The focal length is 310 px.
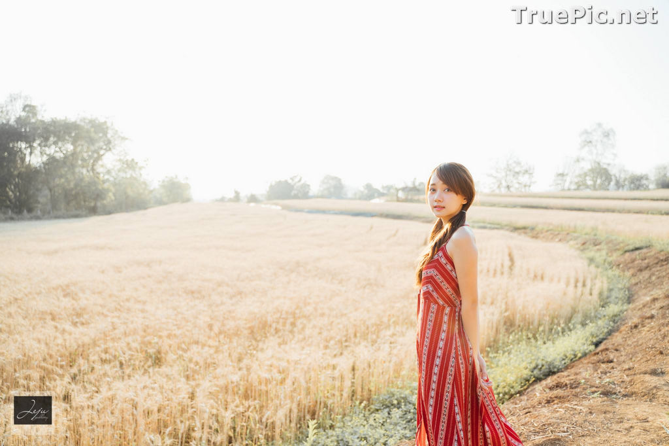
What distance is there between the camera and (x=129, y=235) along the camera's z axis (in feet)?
71.1

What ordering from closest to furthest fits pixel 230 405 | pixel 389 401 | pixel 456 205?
pixel 456 205, pixel 230 405, pixel 389 401

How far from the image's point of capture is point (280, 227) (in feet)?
101

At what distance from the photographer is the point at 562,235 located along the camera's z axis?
77.0 feet

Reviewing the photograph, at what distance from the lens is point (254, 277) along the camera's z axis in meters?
12.0

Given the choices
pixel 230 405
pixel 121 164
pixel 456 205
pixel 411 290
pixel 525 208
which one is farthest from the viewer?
pixel 121 164

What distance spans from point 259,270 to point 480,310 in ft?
27.7

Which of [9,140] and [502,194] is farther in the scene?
[502,194]

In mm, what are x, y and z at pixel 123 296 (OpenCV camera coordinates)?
(-5910, 2055, 8688)

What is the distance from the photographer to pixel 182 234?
23844 millimetres

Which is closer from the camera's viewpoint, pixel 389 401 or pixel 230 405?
pixel 230 405

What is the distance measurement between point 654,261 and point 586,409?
11.9m

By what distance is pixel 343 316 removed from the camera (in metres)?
7.93

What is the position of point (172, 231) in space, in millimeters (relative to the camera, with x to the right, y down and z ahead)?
(-13471, 678, 25781)

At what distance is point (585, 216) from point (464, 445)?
99.1 ft

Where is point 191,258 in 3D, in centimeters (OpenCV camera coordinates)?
(-686, 170, 1486)

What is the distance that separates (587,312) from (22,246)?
22.1 meters

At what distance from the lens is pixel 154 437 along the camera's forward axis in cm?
364

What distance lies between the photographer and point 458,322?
8.39 ft

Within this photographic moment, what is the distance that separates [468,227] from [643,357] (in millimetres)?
5190

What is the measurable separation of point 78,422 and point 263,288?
21.8 ft

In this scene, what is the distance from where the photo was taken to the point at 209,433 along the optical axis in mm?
4145

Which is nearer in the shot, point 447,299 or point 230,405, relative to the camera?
point 447,299
